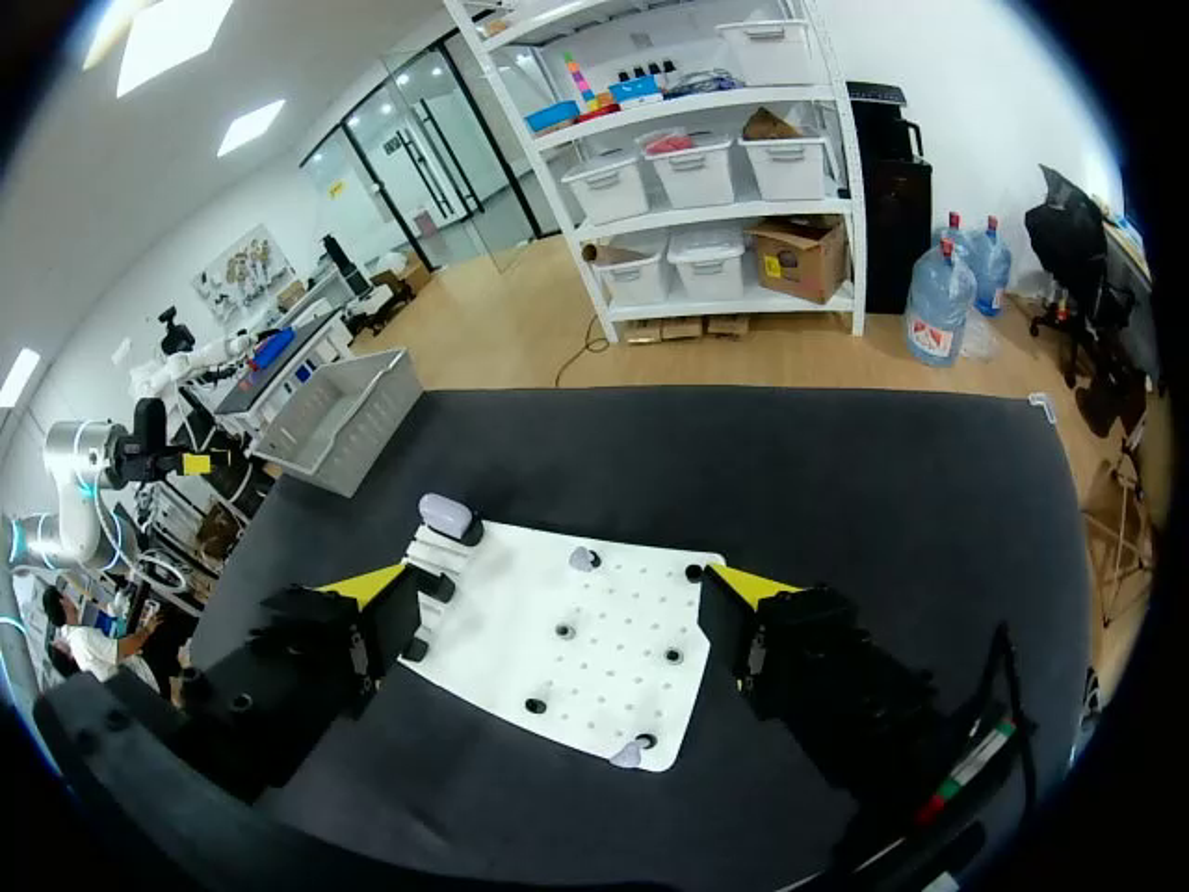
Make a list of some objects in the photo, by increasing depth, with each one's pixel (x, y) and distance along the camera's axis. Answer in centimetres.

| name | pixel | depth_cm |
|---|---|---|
| gray plastic bin | [335, 426] | 66.6 |
| white storage bin | [786, 170] | 92.0 |
| white storage bin | [699, 175] | 107.1 |
| white metal shelf | [749, 203] | 108.3 |
| brown cardboard box | [805, 257] | 115.2 |
| white storage bin | [610, 188] | 123.2 |
| white storage bin | [708, 262] | 134.7 |
| white metal shelf | [757, 300] | 139.1 |
| white storage bin | [645, 281] | 154.5 |
| brown cardboard box | [688, 326] | 163.5 |
| brown cardboard box | [415, 274] | 357.4 |

